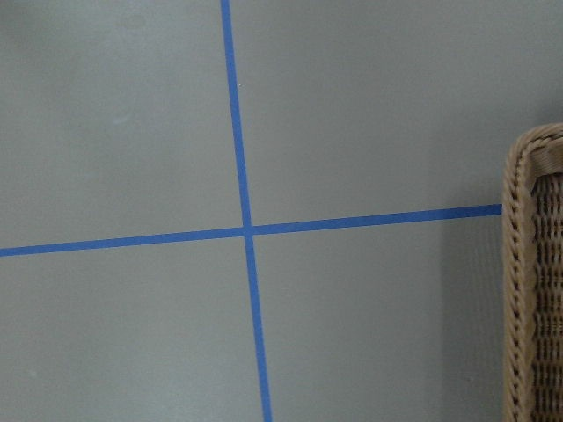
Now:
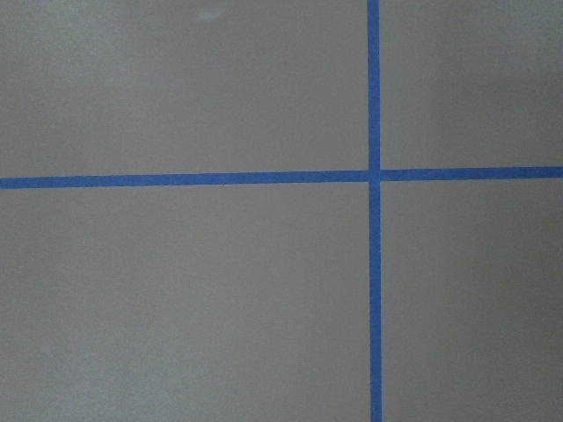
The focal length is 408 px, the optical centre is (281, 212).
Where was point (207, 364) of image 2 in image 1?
[107, 385]
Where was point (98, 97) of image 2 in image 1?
[30, 186]
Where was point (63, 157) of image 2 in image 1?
[11, 230]
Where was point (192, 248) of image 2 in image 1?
[92, 294]
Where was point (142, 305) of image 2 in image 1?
[62, 338]
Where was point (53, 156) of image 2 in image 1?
[5, 229]
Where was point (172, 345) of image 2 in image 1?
[83, 370]
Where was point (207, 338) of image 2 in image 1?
[106, 365]
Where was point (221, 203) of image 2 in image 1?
[110, 260]
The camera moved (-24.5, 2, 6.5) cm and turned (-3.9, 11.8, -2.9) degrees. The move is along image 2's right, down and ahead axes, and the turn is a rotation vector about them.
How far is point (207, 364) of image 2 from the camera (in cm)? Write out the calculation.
Same point in image 1: (107, 385)
Lens distortion: small
Without the rotation = (107, 385) rotated by (3.9, -11.8, 2.9) degrees = (-6, 360)
Parallax in x = -6 - 207 = -213 px
Pixels from centre = -6 - 281 = -287 px
Depth = (focal length * move right - pixels from centre * move ahead) / parallax = (408 * (-24.5) - (-287) * 6.5) / (-213) = (-9996 - (-1865.5)) / (-213) = -8130.5 / (-213) = 38.2 cm
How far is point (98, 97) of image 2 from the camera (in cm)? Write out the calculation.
Same point in image 1: (30, 186)
Lens distortion: small
Without the rotation = (30, 186) rotated by (3.9, -11.8, 2.9) degrees = (-105, 133)
Parallax in x = -105 - 98 = -203 px
Pixels from centre = -105 - 281 = -386 px
Depth = (focal length * move right - pixels from centre * move ahead) / parallax = (408 * (-24.5) - (-386) * 6.5) / (-203) = (-9996 - (-2509)) / (-203) = -7487 / (-203) = 36.9 cm
